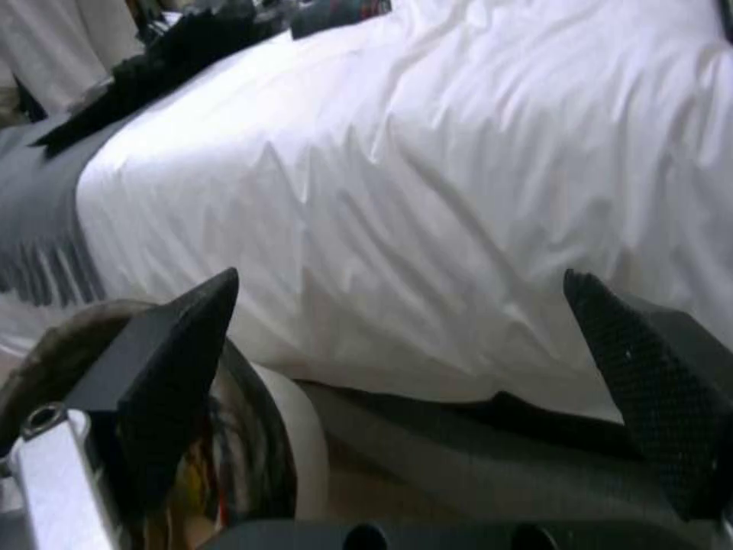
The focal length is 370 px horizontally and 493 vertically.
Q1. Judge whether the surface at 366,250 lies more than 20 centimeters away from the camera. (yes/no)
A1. yes

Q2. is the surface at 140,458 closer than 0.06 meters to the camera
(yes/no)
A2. no

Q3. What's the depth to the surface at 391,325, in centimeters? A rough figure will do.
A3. 36

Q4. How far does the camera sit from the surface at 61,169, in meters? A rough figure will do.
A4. 0.52

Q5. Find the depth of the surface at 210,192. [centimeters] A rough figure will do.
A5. 40

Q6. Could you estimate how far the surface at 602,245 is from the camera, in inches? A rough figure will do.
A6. 10

